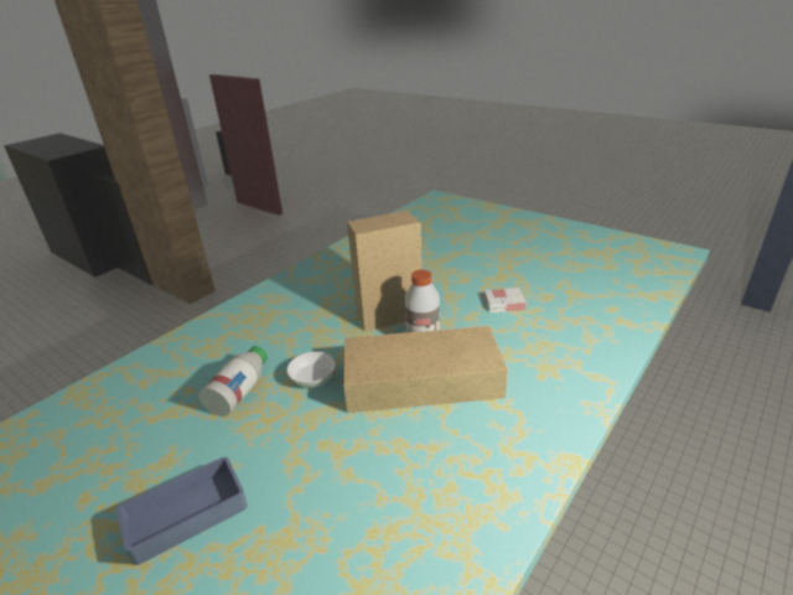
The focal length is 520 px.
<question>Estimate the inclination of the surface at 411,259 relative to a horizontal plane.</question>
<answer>roughly 90°</answer>
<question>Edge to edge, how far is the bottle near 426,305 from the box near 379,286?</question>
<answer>roughly 4 centimeters</answer>
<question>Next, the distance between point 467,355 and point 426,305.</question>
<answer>roughly 10 centimeters</answer>
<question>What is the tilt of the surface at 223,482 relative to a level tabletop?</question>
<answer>roughly 1°</answer>
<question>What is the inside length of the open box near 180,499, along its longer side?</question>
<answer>roughly 12 centimeters</answer>
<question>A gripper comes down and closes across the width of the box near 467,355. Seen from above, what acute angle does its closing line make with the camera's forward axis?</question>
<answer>roughly 5°</answer>
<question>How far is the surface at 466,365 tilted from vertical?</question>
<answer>roughly 90°</answer>
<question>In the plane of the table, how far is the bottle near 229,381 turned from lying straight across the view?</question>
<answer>roughly 71°</answer>
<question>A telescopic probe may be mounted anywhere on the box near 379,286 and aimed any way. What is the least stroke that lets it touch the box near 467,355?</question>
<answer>roughly 8 centimeters</answer>
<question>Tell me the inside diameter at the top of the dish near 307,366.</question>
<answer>roughly 7 centimeters</answer>
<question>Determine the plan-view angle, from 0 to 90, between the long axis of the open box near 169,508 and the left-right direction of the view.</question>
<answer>roughly 33°</answer>
